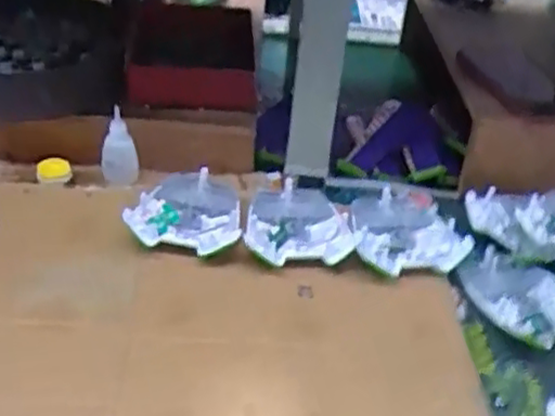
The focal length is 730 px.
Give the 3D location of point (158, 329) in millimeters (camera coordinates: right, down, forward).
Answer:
(-90, 93, 557)

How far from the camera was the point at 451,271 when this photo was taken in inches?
24.80

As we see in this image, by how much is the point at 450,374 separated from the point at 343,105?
0.40 metres

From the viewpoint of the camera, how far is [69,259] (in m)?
0.62

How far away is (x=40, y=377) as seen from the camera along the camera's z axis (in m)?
0.52

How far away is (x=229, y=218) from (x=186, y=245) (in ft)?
0.15

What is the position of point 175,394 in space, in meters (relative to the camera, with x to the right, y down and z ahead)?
(-0.072, 0.132, 0.517)

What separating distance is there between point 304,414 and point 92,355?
0.527 ft

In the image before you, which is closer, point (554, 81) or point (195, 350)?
point (195, 350)

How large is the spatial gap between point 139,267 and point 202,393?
0.14 m

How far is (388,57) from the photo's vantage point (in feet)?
3.35

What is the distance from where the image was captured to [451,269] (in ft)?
2.07

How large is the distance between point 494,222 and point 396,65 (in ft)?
1.23

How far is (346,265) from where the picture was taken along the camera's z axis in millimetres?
631

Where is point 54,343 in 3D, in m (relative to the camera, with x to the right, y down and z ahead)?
(-0.165, 0.101, 0.545)

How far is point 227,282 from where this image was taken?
0.60 meters

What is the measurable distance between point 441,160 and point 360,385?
0.34m

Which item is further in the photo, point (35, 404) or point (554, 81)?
point (554, 81)

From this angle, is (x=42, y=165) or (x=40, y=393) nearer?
(x=40, y=393)

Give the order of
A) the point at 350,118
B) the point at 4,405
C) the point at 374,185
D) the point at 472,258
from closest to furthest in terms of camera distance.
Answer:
the point at 4,405 < the point at 472,258 < the point at 374,185 < the point at 350,118

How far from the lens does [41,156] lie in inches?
28.01

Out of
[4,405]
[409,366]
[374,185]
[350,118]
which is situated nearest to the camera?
[4,405]

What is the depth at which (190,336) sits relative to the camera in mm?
556
